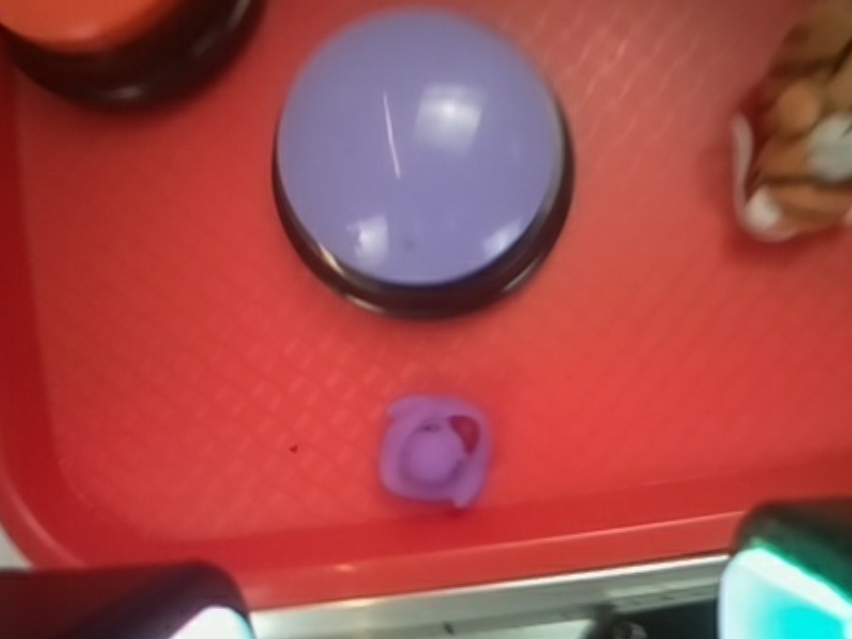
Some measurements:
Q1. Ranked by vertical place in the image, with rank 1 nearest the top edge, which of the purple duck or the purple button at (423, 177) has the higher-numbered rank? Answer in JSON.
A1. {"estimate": "the purple duck"}

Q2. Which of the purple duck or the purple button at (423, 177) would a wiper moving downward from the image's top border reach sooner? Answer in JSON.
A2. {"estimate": "the purple button"}

